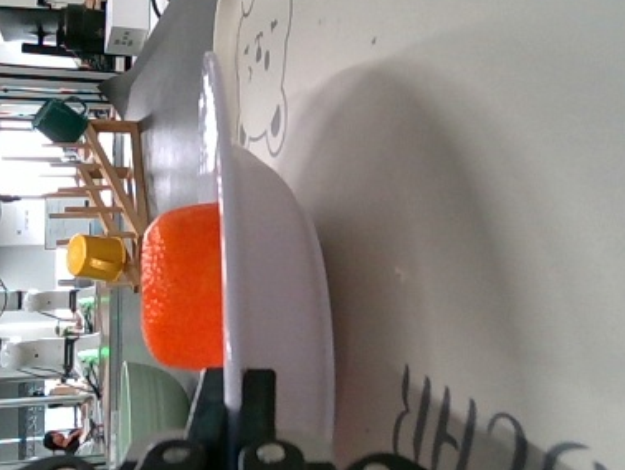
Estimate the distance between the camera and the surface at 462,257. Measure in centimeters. Depth: 16.0 cm.
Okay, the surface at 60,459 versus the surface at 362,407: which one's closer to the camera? I'd say the surface at 60,459.
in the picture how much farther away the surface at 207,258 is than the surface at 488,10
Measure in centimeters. Looks like 6.5 cm.
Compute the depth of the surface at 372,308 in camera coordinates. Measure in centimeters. The depth is 20.7 cm.
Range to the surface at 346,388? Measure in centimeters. Looks like 22.7 cm.
